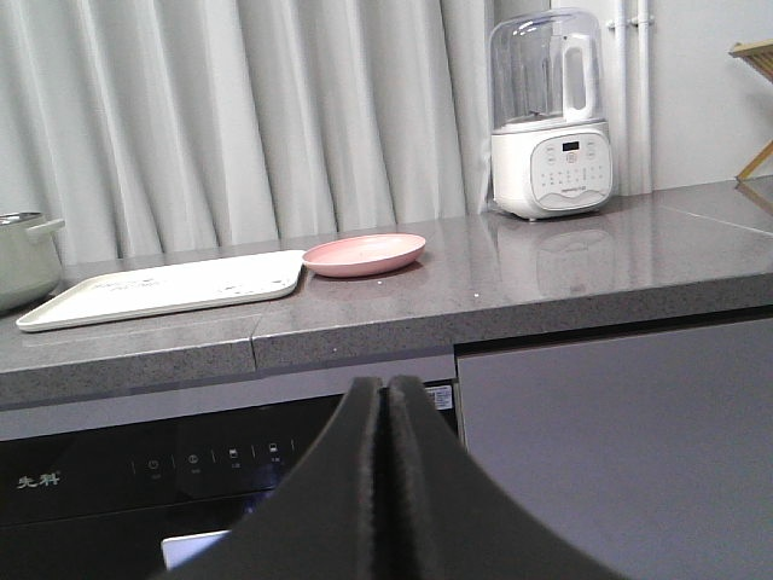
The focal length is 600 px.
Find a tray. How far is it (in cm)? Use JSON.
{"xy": [184, 280], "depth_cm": 97.1}
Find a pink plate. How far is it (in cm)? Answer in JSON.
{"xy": [339, 265], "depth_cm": 83.5}
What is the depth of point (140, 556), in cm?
74.7
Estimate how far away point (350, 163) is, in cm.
124.2
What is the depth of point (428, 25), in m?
1.145
